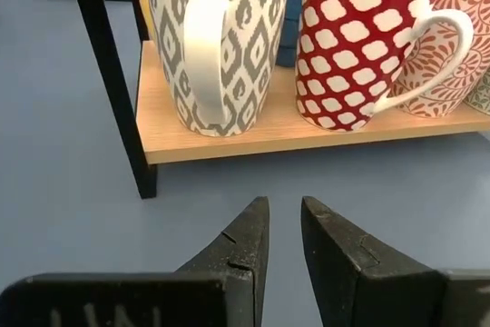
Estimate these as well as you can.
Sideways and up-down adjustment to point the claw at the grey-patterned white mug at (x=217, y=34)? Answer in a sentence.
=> Relative to where the gripper currently aims, the grey-patterned white mug at (x=217, y=34) lies 3.4 cm left and 6.4 cm up.
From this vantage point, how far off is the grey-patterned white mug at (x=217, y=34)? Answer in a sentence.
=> The grey-patterned white mug at (x=217, y=34) is at a depth of 14.5 cm.
